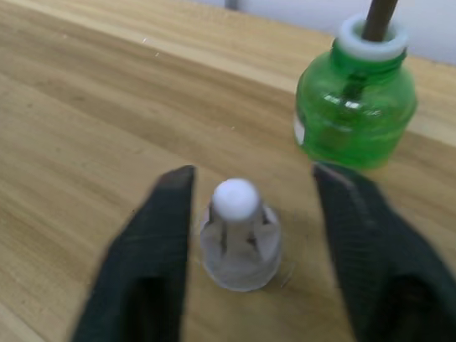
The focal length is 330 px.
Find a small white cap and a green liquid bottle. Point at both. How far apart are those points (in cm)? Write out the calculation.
Small white cap: pixel (235, 199), depth: about 8.9 cm
Green liquid bottle: pixel (356, 102), depth: about 11.3 cm
Gap across the image: about 5.1 cm
Depth gap = 11.3 - 8.9 = 2.4 cm
Distance = sqrt(gap across the image^2 + depth gap^2) = sqrt(5.1^2 + 2.4^2) = 5.6 cm
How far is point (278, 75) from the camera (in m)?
0.17
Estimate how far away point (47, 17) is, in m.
0.22
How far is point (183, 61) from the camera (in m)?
0.18
